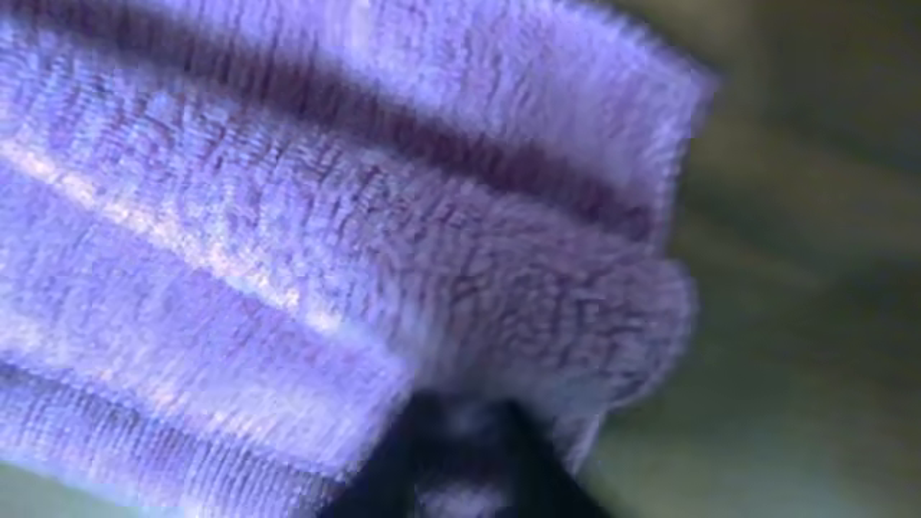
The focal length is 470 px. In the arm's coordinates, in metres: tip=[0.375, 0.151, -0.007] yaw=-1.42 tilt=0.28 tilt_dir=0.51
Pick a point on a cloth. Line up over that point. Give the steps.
Cloth: pixel (337, 189)
Where the gripper would land: (455, 428)
Offset right in the picture ≈ -0.020 m
Offset up in the picture ≈ 0.048 m
Picture right, in the arm's axes = (cos(yaw), sin(yaw)) = (cos(-1.42), sin(-1.42)) = (0.150, -0.989)
Picture up, in the arm's axes = (-sin(yaw), cos(yaw)) = (0.989, 0.150)
Move = offset right × picture right + offset up × picture up = -0.020 × (0.150, -0.989) + 0.048 × (0.989, 0.150) = (0.044, 0.027) m
Goal = tip + move = (0.375, 0.151) + (0.044, 0.027) = (0.419, 0.178) m
Distance to move = √(0.044² + 0.027²) = 0.052 m
Lined up to begin with (within 0.02 m)? 0.052 ≥ 0.02, so no
